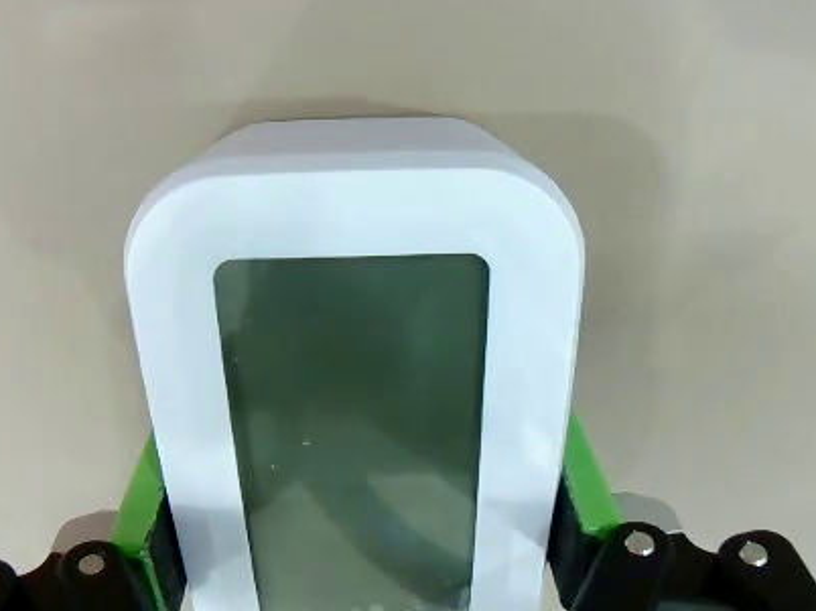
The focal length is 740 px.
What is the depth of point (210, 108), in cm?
14.5
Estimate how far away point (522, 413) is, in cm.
11.3
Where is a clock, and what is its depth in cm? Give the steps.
Pixel: (352, 400)
Endpoints: (150, 415), (568, 406)
Size in pixels = sqrt((568 - 150)**2 + (415 - 406)**2) = 418 px
True size ~ 6.7 cm
Depth = focal length * true size / size in pixels = 740 * 6.7 / 418 = 11.9 cm
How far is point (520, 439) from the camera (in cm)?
11.5
